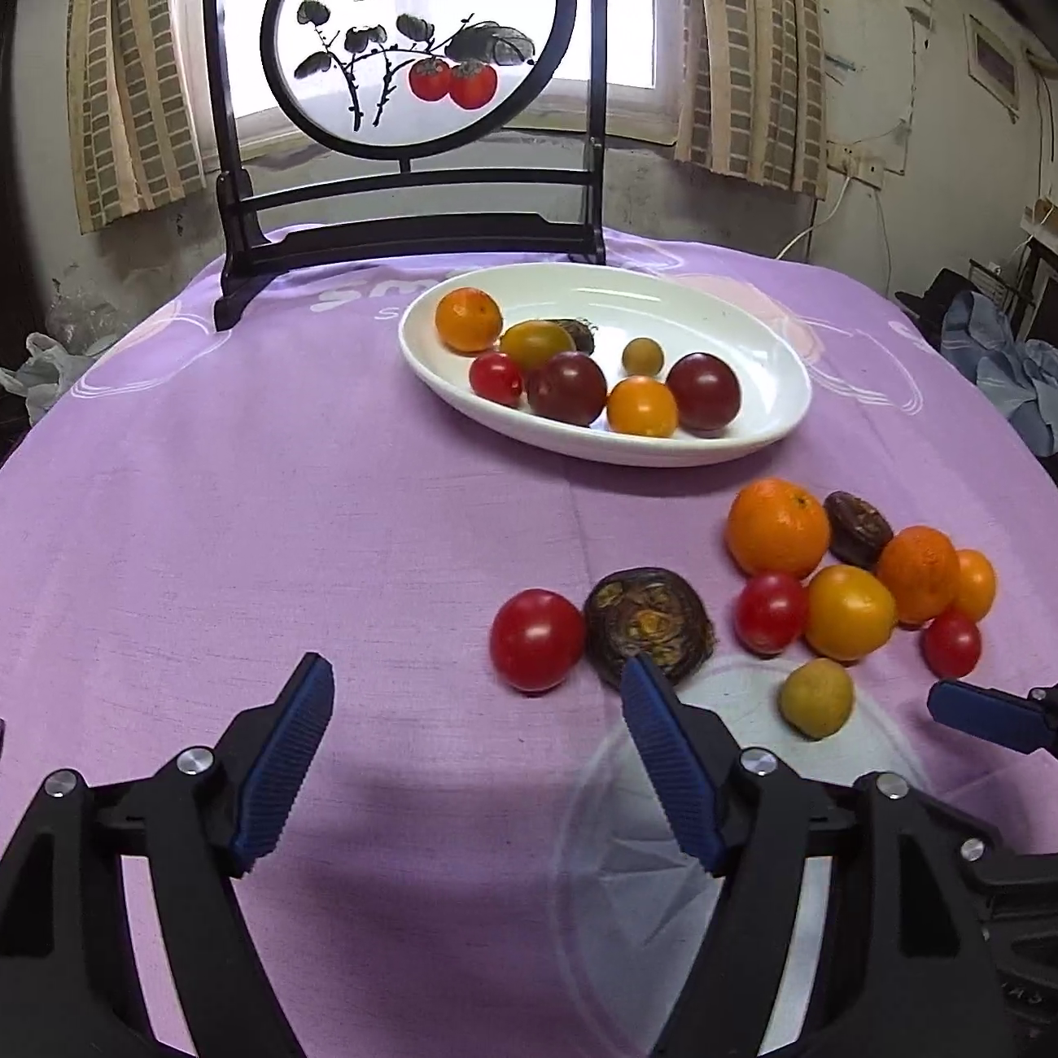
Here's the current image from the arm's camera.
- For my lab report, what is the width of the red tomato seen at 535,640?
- 2.9 centimetres
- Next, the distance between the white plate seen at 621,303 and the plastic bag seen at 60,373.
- 106.1 centimetres
